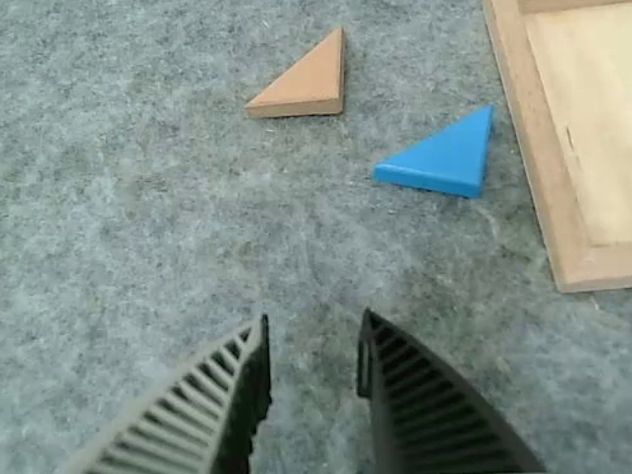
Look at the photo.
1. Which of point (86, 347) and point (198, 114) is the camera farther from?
point (198, 114)
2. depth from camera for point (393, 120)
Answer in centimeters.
20.6 centimetres
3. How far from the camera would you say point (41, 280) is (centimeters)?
19.2 centimetres
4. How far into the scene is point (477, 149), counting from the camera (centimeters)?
18.6 centimetres
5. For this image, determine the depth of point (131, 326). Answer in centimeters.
18.1 centimetres
